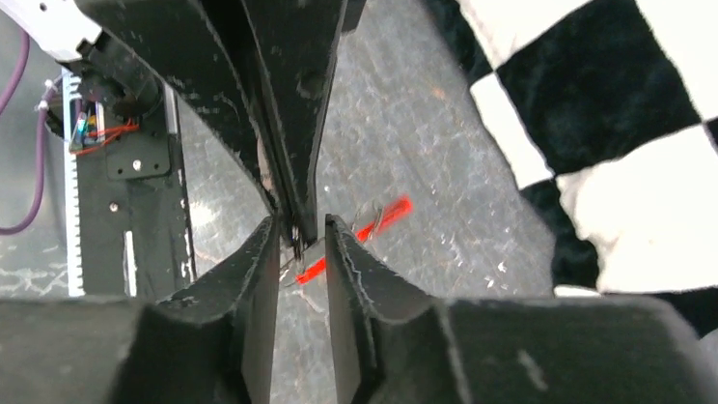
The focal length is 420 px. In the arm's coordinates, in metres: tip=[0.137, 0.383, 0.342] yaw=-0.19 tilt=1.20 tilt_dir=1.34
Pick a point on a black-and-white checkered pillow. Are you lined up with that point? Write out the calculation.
Black-and-white checkered pillow: at (577, 22)
Going straight down, the gripper lands at: (302, 223)
Error right in the picture ~ 0.289 m
Error up in the picture ~ 0.241 m
Picture right, in the arm's axes = (cos(yaw), sin(yaw)) = (cos(-0.19), sin(-0.19)) = (0.982, -0.189)
Picture up, in the arm's axes = (-sin(yaw), cos(yaw)) = (0.189, 0.982)
Move = error right * picture right + error up * picture up = 0.289 * (0.982, -0.189) + 0.241 * (0.189, 0.982) = (0.329, 0.182) m
Target = tip + move = (0.137, 0.383) + (0.329, 0.182) = (0.466, 0.565) m
Length of the move = sqrt(0.329**2 + 0.182**2) = 0.376 m
Lined up (within 0.02 m)? 0.376 >= 0.02, so no
